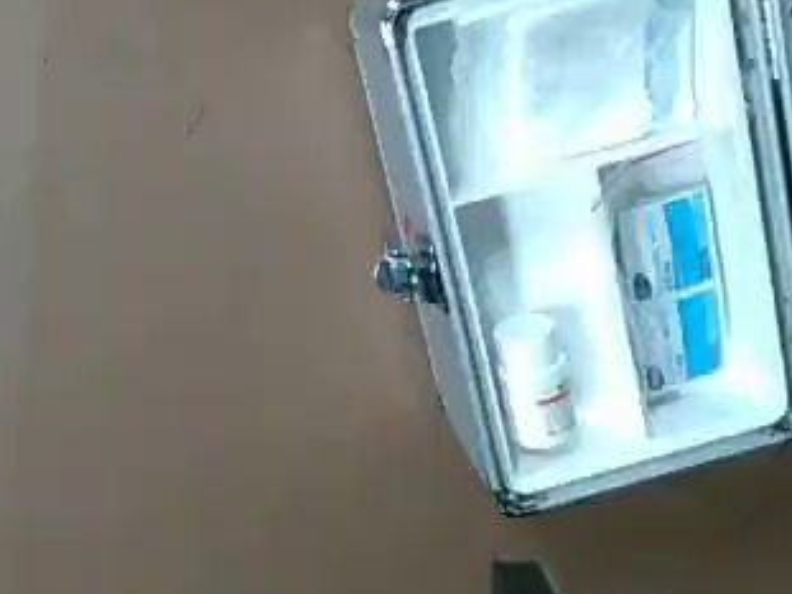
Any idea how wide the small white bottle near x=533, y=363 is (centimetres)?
~3.1cm.
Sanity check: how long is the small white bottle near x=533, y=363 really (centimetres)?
~6.6cm.
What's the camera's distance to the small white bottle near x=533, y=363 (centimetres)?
~46.4cm.
